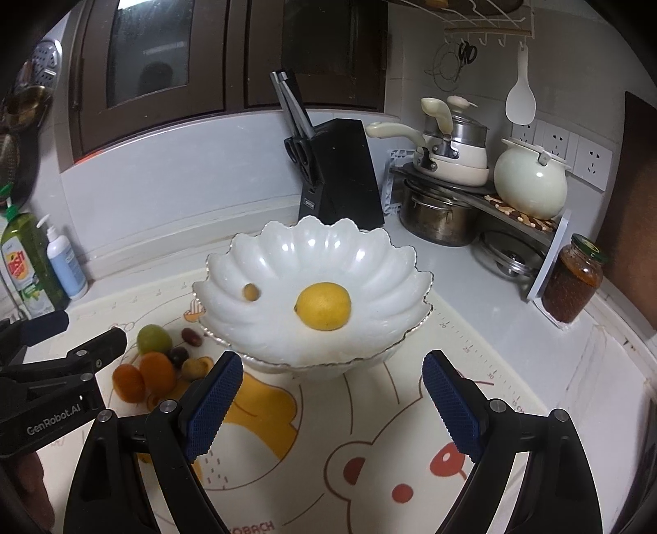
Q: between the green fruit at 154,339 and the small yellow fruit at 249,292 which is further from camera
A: the small yellow fruit
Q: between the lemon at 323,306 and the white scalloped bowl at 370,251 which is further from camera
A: the white scalloped bowl
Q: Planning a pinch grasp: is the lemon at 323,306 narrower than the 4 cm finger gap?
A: no
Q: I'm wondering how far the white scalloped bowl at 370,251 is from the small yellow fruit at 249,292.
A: approx. 18.9 cm
